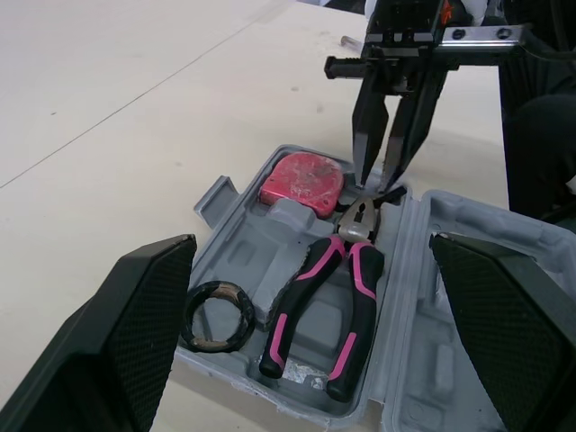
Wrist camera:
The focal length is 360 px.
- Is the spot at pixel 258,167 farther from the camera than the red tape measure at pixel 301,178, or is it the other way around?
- The spot at pixel 258,167
